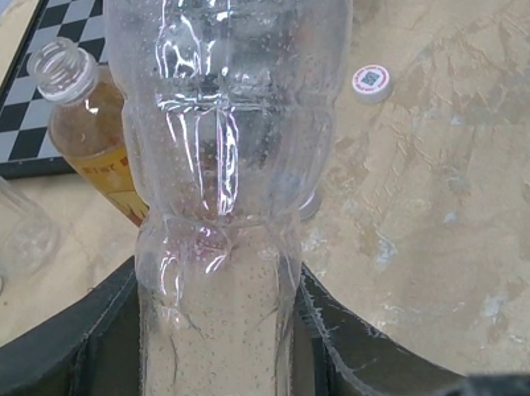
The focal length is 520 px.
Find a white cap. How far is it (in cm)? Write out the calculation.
Location: (373, 82)
Edges: (356, 92), (389, 75)
Span in the image = √((389 - 356)² + (92 - 75)²) = 37 px
Actual span ≈ 2.8 cm
Depth = focal length · actual span / span in the image = 520 · 2.8 / 37 = 39.4 cm
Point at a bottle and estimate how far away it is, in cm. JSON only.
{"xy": [85, 122], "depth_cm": 26.0}
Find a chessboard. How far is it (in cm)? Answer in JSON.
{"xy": [15, 145], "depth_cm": 48.2}
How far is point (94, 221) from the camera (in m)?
0.429
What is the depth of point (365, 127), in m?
0.386
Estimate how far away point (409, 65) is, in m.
0.402
